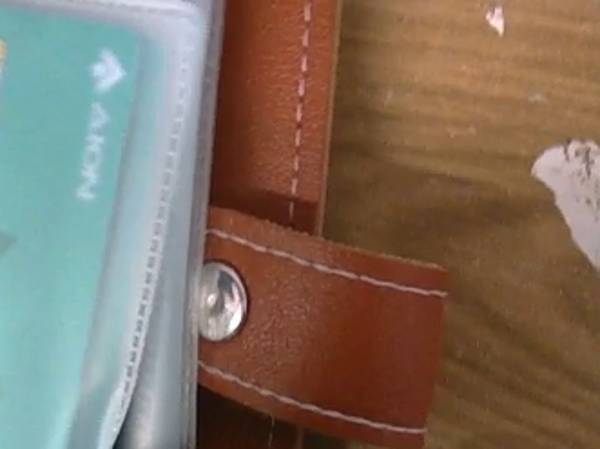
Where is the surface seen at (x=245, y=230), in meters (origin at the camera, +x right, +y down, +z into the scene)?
(-0.006, 0.001, 0.084)

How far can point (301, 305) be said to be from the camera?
8.2cm

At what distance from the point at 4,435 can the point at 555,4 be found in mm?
92

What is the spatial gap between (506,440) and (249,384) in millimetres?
36

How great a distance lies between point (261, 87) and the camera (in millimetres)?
87

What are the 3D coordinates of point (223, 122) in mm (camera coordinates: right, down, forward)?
(-9, -13, 89)

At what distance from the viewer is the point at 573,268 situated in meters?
0.09

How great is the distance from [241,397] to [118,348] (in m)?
0.02

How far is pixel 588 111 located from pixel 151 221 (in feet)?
0.18

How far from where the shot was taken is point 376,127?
0.10m

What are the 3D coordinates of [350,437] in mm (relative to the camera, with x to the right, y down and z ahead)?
(6, 25, 80)

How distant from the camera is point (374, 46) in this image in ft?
0.32

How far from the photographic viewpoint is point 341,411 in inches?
3.17

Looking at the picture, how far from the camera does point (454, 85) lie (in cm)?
9.5

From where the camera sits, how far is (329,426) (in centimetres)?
8.1

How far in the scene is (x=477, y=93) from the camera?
94mm

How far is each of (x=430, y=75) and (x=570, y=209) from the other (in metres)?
0.03

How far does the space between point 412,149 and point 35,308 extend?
5.4cm
